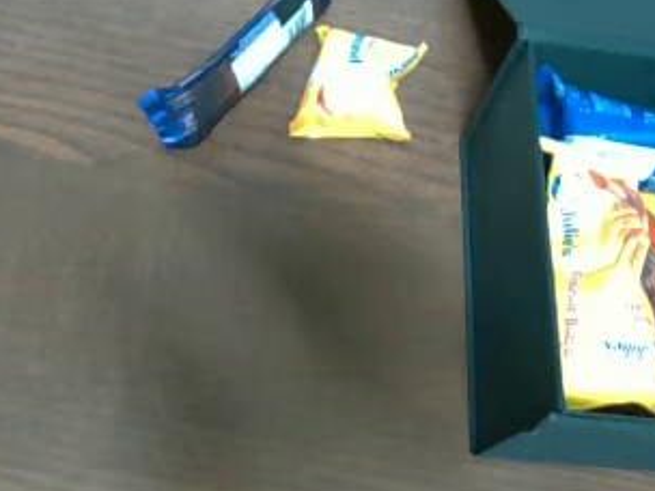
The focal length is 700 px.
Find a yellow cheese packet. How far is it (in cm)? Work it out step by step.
Position in the image: (350, 106)
Endpoints: (349, 137), (366, 37)
Span in the image = sqrt((366 - 349)^2 + (137 - 37)^2) = 101 px
Physical span ≈ 5.4 cm
Depth = focal length * physical span / span in the image = 700 * 5.4 / 101 = 37.4 cm
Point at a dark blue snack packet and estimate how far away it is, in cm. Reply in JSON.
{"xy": [182, 106], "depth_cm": 35.4}
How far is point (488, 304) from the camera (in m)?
0.329
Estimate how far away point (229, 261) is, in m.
0.354
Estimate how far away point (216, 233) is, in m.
0.359
